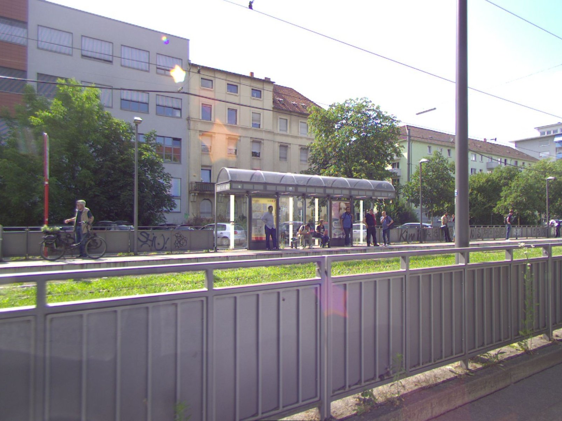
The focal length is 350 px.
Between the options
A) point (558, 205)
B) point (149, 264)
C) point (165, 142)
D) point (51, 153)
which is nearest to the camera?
point (149, 264)

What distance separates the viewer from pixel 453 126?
3069 mm

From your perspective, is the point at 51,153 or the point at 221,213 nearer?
the point at 51,153

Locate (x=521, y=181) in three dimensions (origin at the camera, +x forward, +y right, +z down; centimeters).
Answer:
(4108, 2906, -337)

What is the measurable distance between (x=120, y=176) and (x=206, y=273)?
1528 centimetres

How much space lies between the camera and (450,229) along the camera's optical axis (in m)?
3.04

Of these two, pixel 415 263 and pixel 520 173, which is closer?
pixel 415 263

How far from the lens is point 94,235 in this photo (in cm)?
1057

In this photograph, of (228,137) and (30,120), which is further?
(228,137)

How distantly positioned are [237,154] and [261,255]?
30738 millimetres

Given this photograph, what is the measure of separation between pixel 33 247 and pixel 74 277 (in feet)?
11.1

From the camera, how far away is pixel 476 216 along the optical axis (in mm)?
46733

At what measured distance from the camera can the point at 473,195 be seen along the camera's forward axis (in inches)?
1785

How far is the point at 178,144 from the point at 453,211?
125 feet

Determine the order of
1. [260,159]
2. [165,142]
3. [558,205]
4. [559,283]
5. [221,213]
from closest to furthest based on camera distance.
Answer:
[559,283]
[165,142]
[221,213]
[260,159]
[558,205]

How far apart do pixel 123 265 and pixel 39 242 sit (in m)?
2.57

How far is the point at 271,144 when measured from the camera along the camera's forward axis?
43931 mm

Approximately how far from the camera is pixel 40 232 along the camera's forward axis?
10040mm

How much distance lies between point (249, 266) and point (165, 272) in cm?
235

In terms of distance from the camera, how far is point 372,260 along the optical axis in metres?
12.2

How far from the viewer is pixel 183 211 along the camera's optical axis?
3679 cm

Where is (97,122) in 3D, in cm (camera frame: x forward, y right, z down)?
(2612, -1363, -628)

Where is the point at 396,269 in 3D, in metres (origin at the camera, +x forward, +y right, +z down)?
(9.95, 3.34, 1.64)
